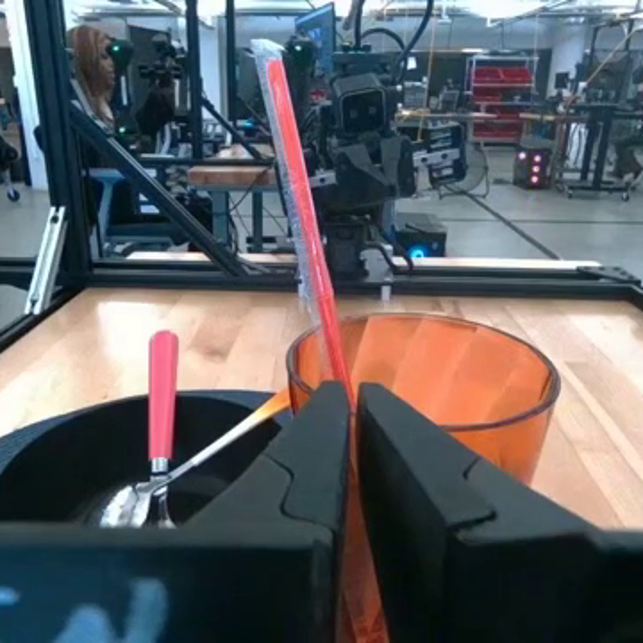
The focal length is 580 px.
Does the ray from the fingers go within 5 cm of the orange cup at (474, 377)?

No

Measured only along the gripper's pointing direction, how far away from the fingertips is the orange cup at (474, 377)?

10.7 cm

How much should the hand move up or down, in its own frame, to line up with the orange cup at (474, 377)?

4.4 cm down

